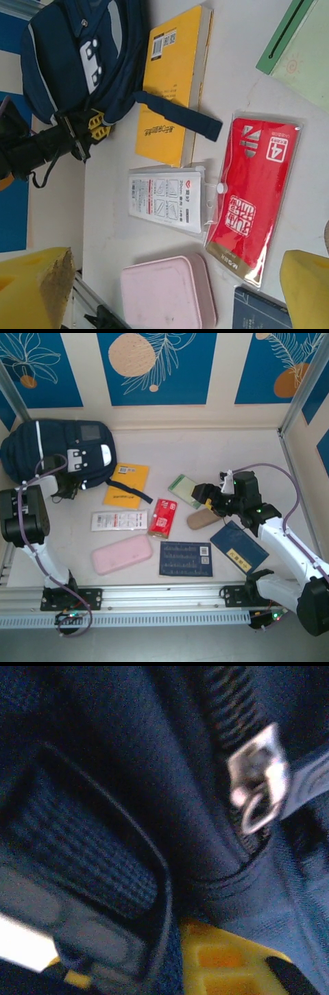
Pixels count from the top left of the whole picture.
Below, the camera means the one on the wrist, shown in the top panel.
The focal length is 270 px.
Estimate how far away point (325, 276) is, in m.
0.071
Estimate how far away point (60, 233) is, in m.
0.752
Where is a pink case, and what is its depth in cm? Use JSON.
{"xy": [165, 295], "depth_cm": 35.5}
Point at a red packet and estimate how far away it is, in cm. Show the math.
Location: (254, 192)
Opposite edges: (229, 269), (268, 120)
Apparent size = √((268 − 229)² + (269 − 120)²) = 154 px
True size ≈ 16.3 cm
Depth = focal length × true size / apparent size = 270 × 16.3 / 154 = 28.6 cm
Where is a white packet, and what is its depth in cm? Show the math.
Location: (165, 198)
Opposite edges: (167, 167), (167, 225)
Apparent size = 225 − 167 = 58 px
True size ≈ 8.3 cm
Depth = focal length × true size / apparent size = 270 × 8.3 / 58 = 38.6 cm
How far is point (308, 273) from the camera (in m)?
0.073
